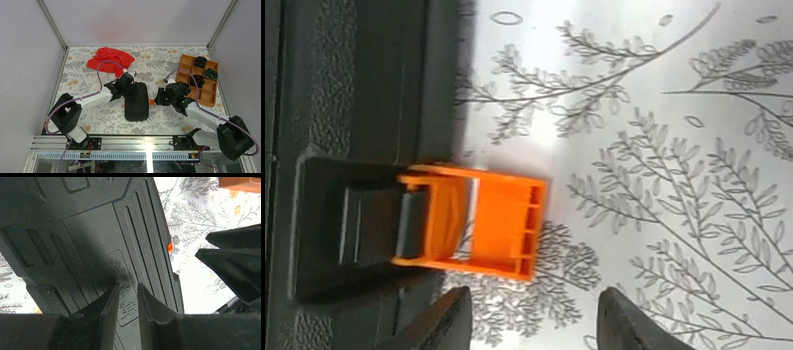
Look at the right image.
Query: You're trying to reach the flipped-out latch located at 475,220. Move left or right?
Result: Left
Query: how far do the fingers have to go forward to get to the flipped-out latch located at 475,220
Use centimetres. Roughly is fine.
Result: 5 cm
